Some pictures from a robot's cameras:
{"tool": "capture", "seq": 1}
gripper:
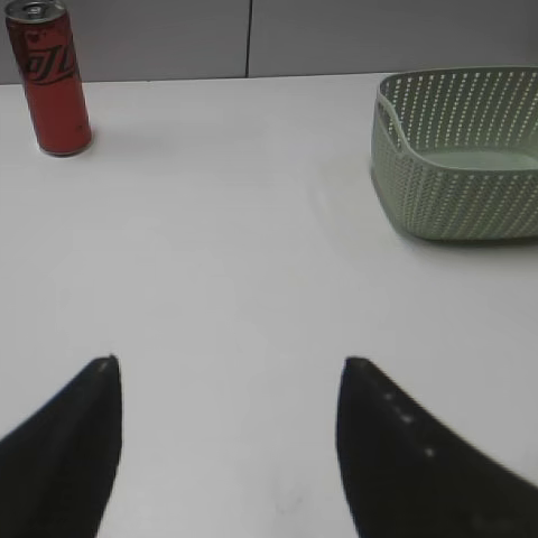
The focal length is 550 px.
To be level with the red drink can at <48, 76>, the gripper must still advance 0.419 m.
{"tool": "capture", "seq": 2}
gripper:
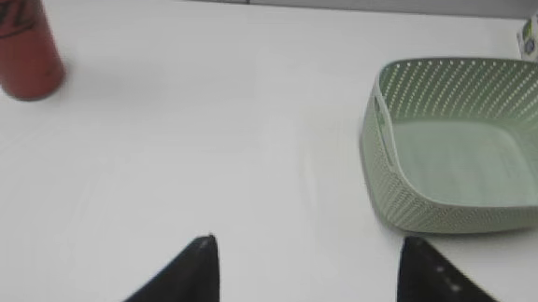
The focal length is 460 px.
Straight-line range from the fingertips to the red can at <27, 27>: 0.333 m.
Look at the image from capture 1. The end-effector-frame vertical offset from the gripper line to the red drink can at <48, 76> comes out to 0.043 m up.
